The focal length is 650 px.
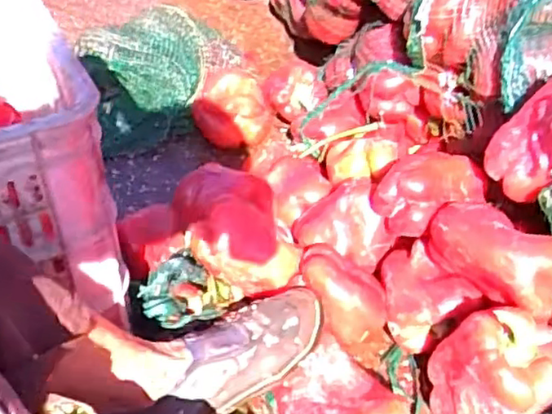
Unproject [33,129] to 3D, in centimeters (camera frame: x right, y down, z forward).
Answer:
(-16.4, -5.2, 43.4)

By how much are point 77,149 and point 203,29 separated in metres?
0.613

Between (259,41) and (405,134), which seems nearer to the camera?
(405,134)

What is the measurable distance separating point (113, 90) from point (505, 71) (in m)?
0.620

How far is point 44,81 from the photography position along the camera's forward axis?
674mm

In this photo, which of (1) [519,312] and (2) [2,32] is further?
(2) [2,32]

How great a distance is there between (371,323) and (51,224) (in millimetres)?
316

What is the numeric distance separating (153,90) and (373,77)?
1.189 feet

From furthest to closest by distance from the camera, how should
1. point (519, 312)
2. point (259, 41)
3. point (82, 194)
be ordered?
point (259, 41) → point (519, 312) → point (82, 194)

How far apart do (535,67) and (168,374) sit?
0.480 m

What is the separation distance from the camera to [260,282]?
0.684m

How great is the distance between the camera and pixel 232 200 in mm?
700

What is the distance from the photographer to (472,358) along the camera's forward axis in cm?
54.5

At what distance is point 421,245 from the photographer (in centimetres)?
67.1

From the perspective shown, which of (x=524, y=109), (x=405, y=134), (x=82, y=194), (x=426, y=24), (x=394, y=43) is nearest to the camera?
(x=82, y=194)

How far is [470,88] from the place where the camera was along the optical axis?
0.719m

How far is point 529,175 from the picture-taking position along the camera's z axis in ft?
2.062

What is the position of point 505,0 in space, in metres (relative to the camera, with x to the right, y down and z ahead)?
(0.244, -0.219, 0.698)

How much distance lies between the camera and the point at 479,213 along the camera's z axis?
1.996ft

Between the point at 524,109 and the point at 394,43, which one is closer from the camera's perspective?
the point at 524,109

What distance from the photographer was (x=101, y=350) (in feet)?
1.601

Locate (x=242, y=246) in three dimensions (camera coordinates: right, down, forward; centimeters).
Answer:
(-3.5, 4.1, 67.2)

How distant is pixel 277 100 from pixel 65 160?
54.2cm
